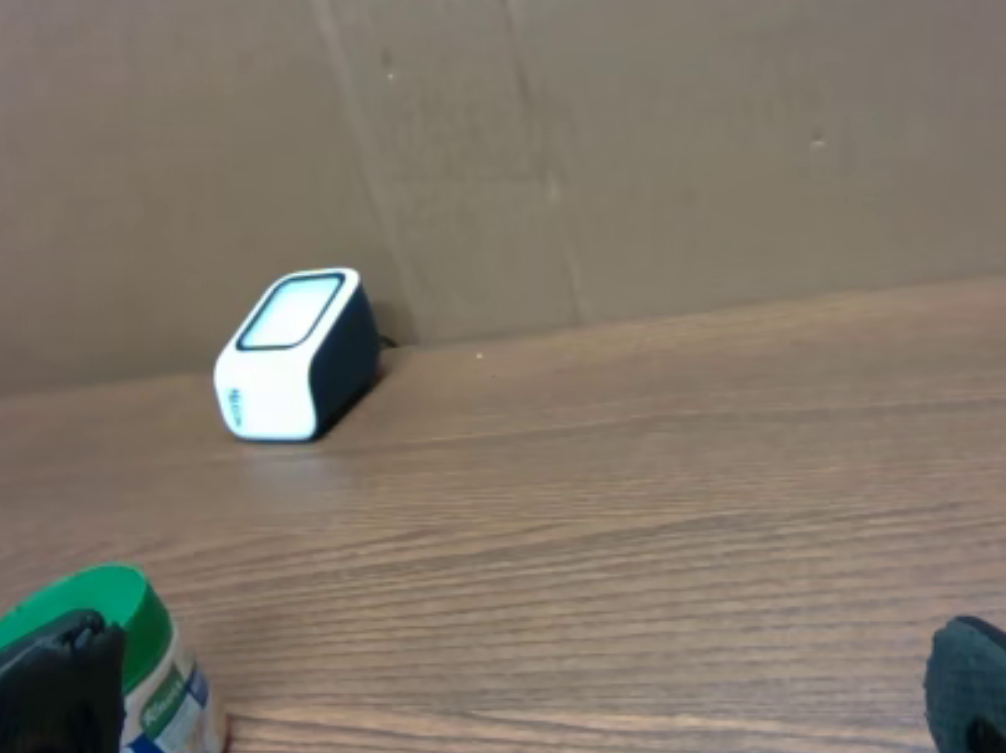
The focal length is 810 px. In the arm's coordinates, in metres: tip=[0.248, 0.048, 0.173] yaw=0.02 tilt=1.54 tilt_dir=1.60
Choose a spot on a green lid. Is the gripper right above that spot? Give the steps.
Green lid: pixel (108, 587)
Spot straight below the gripper: below the picture
Error right in the picture ≈ -0.202 m
Error up in the picture ≈ 0.172 m
Picture right, in the arm's axes = (cos(yaw), sin(yaw)) = (cos(0.02), sin(0.02)) = (1.000, 0.020)
Picture up, in the arm's axes = (-sin(yaw), cos(yaw)) = (-0.020, 1.000)
Move = error right × picture right + error up × picture up = -0.202 × (1.000, 0.020) + 0.172 × (-0.020, 1.000) = (-0.205, 0.168) m
Goal = tip + move = (0.248, 0.048) + (-0.205, 0.168) = (0.043, 0.216) m
Distance to move = √((-0.205)² + 0.168²) = 0.265 m
Lined up (within 0.02 m)? 0.265 ≥ 0.02, so no
